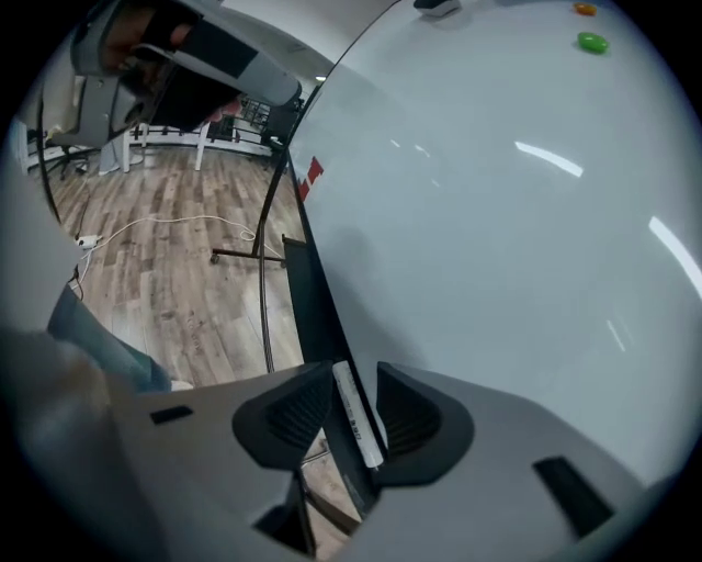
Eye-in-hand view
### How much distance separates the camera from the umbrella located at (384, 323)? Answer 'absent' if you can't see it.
absent

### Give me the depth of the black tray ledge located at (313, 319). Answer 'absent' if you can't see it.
about 0.186 metres

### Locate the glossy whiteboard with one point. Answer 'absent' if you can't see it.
(494, 221)

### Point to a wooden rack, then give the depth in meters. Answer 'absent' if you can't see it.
absent

